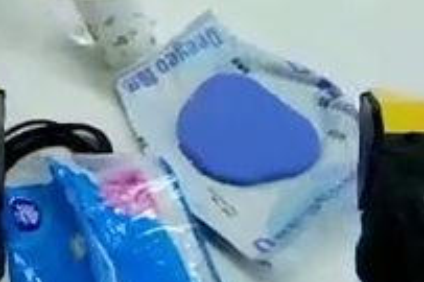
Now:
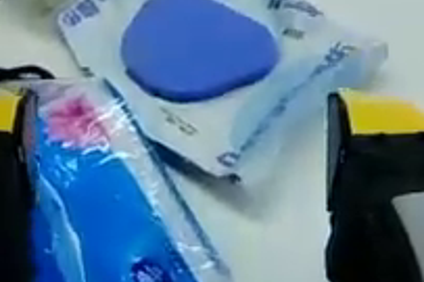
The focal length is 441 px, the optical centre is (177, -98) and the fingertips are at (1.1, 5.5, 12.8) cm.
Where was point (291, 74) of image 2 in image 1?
[329, 174]
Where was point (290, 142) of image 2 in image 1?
[321, 236]
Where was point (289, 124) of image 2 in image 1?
[322, 220]
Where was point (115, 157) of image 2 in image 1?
[162, 229]
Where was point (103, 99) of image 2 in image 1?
[156, 173]
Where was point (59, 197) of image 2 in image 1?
[109, 257]
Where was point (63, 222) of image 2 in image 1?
[111, 280]
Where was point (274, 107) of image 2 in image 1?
[310, 205]
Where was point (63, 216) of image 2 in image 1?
[112, 275]
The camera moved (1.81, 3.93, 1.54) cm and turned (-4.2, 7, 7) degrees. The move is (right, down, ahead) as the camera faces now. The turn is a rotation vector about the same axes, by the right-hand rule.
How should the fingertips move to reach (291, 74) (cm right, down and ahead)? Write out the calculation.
In image 1: (329, 174)
Lens distortion: too large to triangulate
Depth by eye ≈ 20.9 cm
Right of the camera ≈ 5.9 cm
Down from the camera ≈ 8.8 cm
Offset = (right, down, depth) − fingertips = (5.9, 8.8, 20.9) − (1.1, 5.5, 12.8) = (4.8, 3.3, 8.1) cm
If I closed now, would that point be between the fingertips? no
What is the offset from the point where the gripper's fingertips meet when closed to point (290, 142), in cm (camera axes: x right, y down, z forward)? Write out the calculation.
In image 1: (321, 236)
Lens distortion: too large to triangulate
Depth by eye ≈ 18.3 cm
Right of the camera ≈ 5.4 cm
Down from the camera ≈ 11.4 cm
Offset = (right, down, depth) − fingertips = (5.4, 11.4, 18.3) − (1.1, 5.5, 12.8) = (4.3, 5.9, 5.5) cm
If I closed now, would that point be between the fingertips? no
